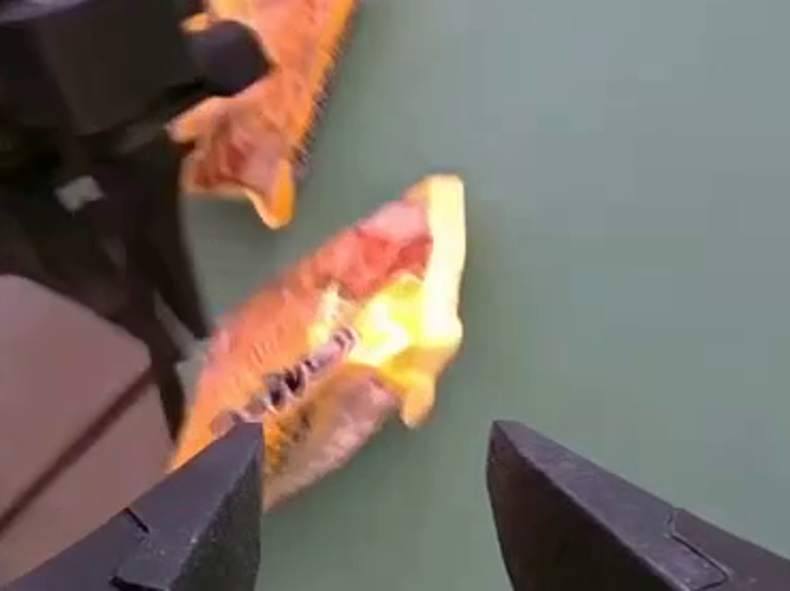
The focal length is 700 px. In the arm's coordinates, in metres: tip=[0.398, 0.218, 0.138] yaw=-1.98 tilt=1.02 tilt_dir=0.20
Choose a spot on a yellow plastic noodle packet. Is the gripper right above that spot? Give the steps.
Yellow plastic noodle packet: at (334, 348)
Spot straight below the gripper: (686, 552)
Offset right in the image ≈ -0.076 m
Offset up in the image ≈ 0.065 m
Image right, in the arm's axes = (cos(yaw), sin(yaw)) = (cos(-1.98), sin(-1.98)) = (-0.398, -0.917)
Image up, in the arm's axes = (-sin(yaw), cos(yaw)) = (0.917, -0.398)
Move = offset right × image right + offset up × image up = -0.076 × (-0.398, -0.917) + 0.065 × (0.917, -0.398) = (0.090, 0.044) m
Target = tip + move = (0.398, 0.218) + (0.090, 0.044) = (0.488, 0.262) m
Distance to move = √(0.090² + 0.044²) = 0.100 m
Lined up (within 0.02 m)? 0.100 ≥ 0.02, so no
